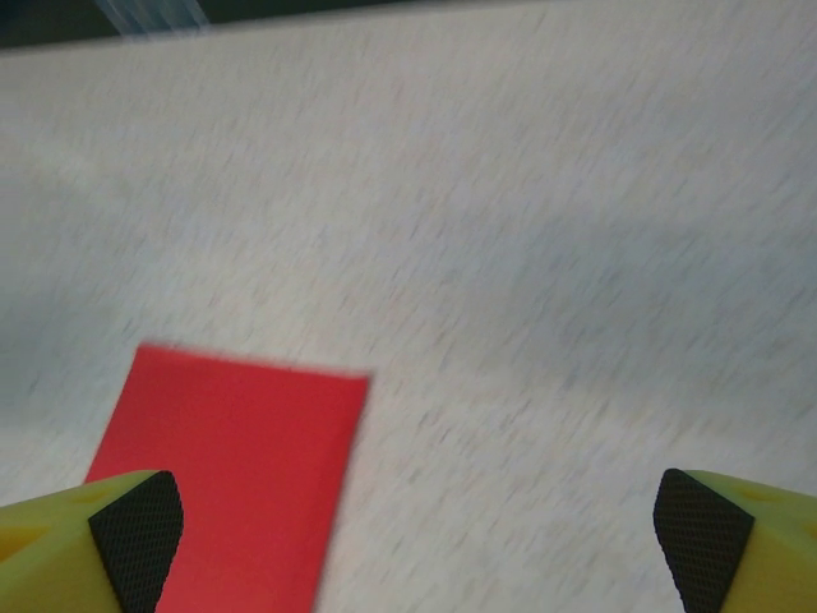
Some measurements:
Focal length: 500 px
Prompt: Give me the depth of the red paper seen at (253, 437).
Options: 114.9 cm | 60.6 cm | 31.9 cm | 16.8 cm
Response: 31.9 cm

Prompt: Tell me the sideways offset of the red paper seen at (253, 437) relative to the end effector.
Options: left: 10.3 cm | right: 10.3 cm
Response: left: 10.3 cm

